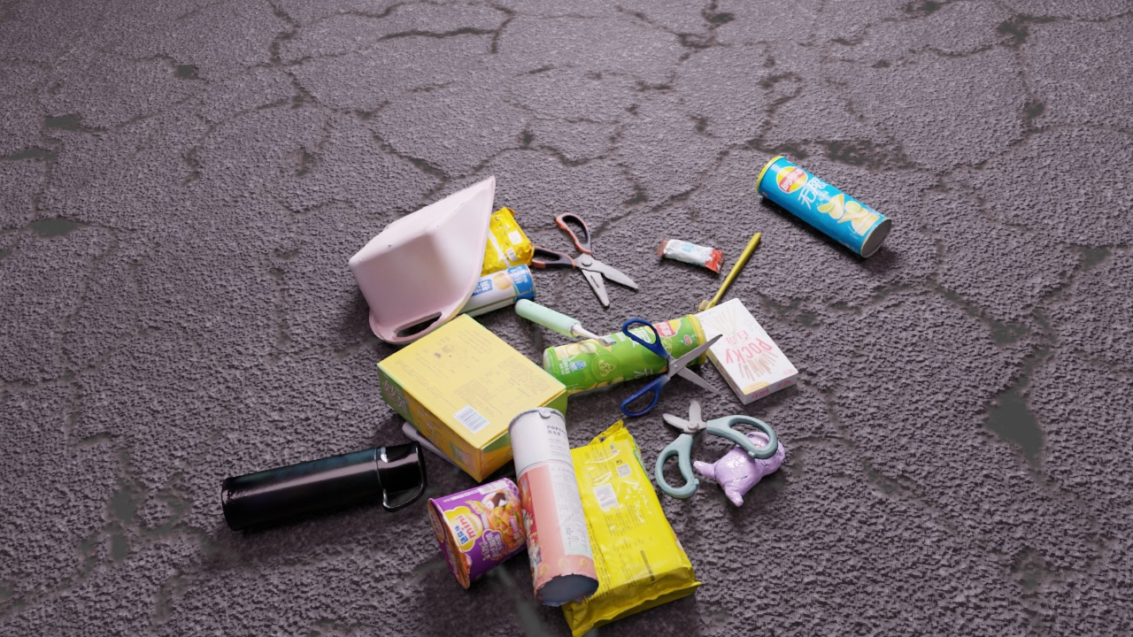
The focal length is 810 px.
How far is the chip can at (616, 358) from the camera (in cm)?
111.6
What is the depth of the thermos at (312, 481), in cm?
101.6
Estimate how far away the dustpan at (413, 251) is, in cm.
125.0
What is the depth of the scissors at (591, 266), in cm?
129.0
